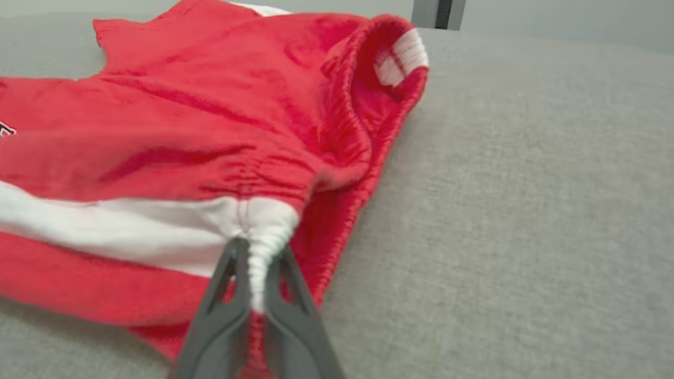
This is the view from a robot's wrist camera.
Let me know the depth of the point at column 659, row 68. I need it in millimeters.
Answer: I'd estimate 307 millimeters.
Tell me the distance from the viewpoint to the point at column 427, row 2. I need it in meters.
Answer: The depth is 0.658 meters.
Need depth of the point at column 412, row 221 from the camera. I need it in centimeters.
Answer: The depth is 17.8 centimeters.
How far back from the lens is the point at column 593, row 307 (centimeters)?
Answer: I'd say 15.0 centimeters.
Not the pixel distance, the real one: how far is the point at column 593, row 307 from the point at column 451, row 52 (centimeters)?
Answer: Straight line: 21.9 centimeters.
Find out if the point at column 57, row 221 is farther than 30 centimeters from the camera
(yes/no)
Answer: No
